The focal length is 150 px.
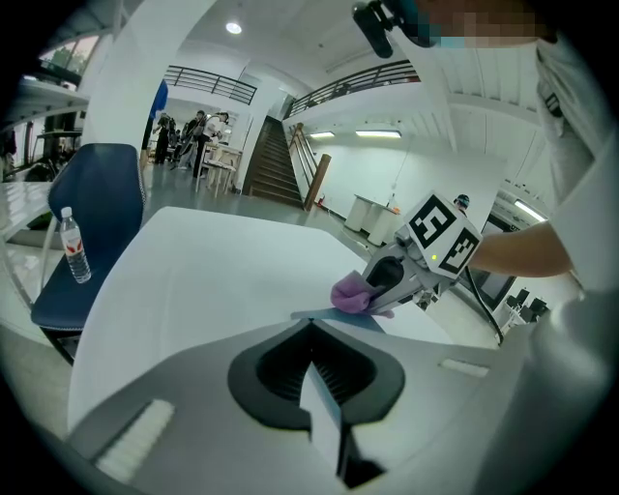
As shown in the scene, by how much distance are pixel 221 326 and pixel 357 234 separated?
2.949 m

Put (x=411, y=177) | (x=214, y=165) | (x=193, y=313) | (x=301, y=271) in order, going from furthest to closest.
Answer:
(x=411, y=177), (x=214, y=165), (x=301, y=271), (x=193, y=313)

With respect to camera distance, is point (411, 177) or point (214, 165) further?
point (411, 177)

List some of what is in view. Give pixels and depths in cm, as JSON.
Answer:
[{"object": "notebook", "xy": [338, 316], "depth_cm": 21.8}, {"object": "cloth", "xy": [353, 292], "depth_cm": 21.5}]

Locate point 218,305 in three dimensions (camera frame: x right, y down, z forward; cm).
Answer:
(-11.7, 7.4, 16.3)

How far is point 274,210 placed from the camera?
2.153 metres

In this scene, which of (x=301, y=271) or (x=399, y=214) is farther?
(x=399, y=214)

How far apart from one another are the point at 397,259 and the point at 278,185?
313.2 cm

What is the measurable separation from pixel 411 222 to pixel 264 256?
275 mm

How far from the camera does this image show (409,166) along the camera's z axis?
93.64 inches

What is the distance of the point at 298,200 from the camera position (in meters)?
3.093

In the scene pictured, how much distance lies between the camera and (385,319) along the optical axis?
254 millimetres

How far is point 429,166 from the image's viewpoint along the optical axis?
6.816ft

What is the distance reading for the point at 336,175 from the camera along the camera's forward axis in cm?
383.0

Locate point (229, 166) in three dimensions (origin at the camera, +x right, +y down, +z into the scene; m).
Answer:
(-1.059, -1.073, 1.663)

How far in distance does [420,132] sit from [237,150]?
348.7cm

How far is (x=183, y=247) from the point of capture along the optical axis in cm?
21.9

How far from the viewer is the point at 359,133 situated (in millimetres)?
2802
